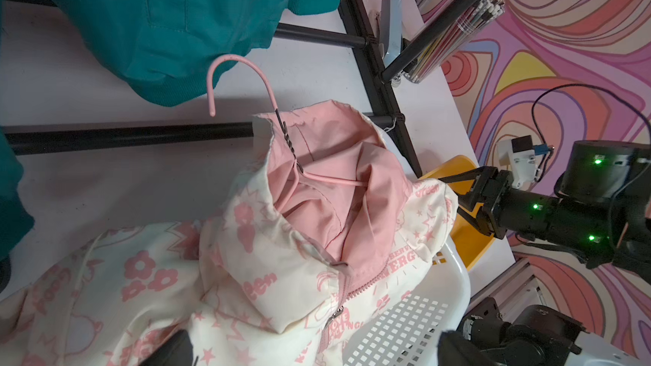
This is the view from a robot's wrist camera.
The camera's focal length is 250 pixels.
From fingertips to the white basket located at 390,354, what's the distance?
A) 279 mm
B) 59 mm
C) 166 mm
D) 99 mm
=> A
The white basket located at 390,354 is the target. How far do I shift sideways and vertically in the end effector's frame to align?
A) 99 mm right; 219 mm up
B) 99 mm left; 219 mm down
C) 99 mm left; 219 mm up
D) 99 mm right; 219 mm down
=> D
